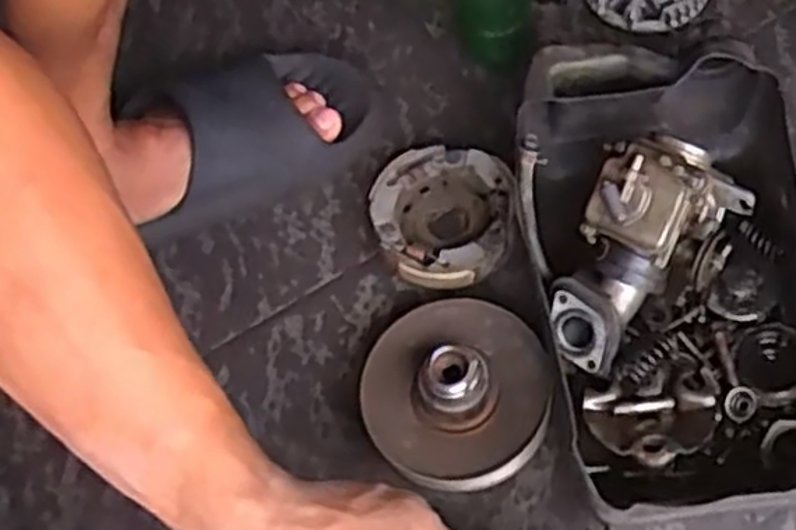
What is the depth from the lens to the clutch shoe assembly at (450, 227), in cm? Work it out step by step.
Opposite edges: (441, 145), (441, 292)
Actual span parallel to the image plane ≈ 10.4 cm
Apparent span = 292 − 145 = 147 px
Focal length ≈ 930 px
Distance from the camera = focal length × actual span / apparent span = 930 × 10.4 / 147 = 65.8 cm
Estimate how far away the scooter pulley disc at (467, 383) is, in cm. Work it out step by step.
Opposite edges: (455, 297), (454, 494)
Actual span parallel to the image plane ≈ 12.4 cm
Apparent span = √((455 − 454)² + (494 − 297)²) = 197 px
Distance from the camera = focal length × actual span / apparent span = 930 × 12.4 / 197 = 58.5 cm
